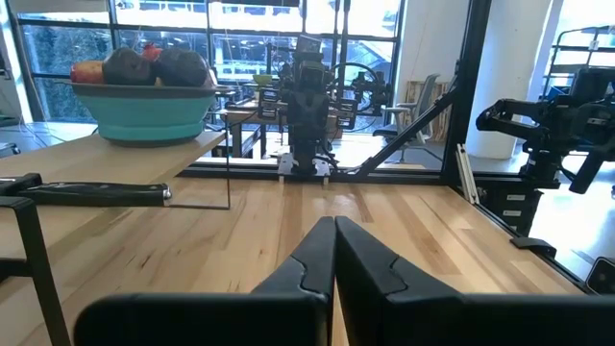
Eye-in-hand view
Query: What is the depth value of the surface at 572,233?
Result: Around 243.0 centimeters
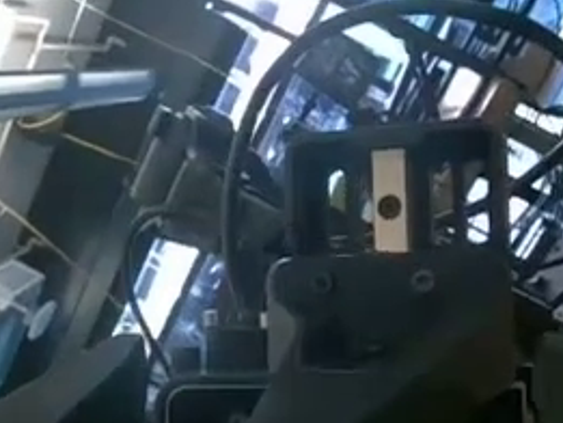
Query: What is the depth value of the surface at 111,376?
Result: Around 8.7 centimeters
